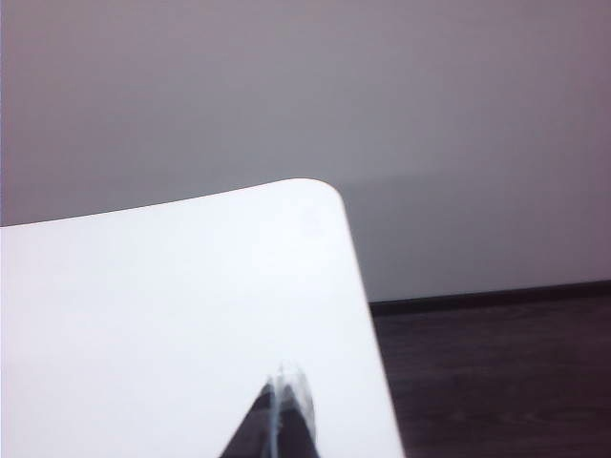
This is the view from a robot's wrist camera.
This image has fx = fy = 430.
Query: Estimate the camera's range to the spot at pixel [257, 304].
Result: Roughly 35.2 cm.
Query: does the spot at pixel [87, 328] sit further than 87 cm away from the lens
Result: no
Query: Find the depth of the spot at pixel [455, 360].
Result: The spot at pixel [455, 360] sits about 110.8 cm away.
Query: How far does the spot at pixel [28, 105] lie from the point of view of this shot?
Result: About 71.3 cm.
